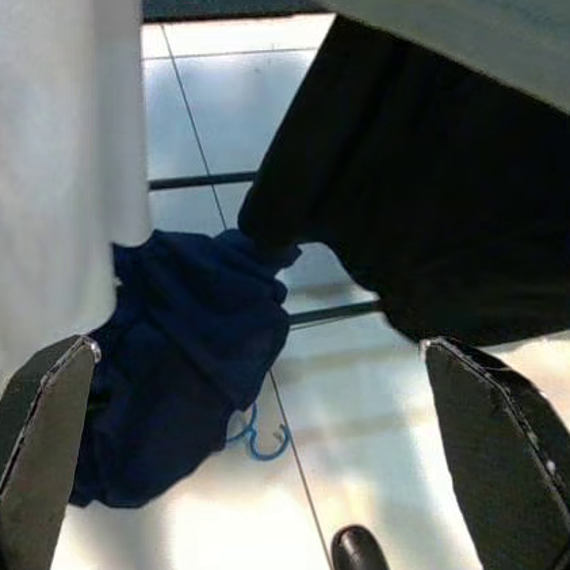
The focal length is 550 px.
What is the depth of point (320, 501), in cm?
72.8
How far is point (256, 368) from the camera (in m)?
0.707
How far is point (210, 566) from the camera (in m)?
0.667
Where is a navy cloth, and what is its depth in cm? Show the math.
Pixel: (186, 355)
Edges: (167, 489), (204, 234)
Size in the image = sqrt((204 - 167)^2 + (489 - 234)^2) = 258 px
Physical size: about 32.7 cm
Depth = focal length * physical size / size in the image = 550 * 32.7 / 258 = 69.7 cm
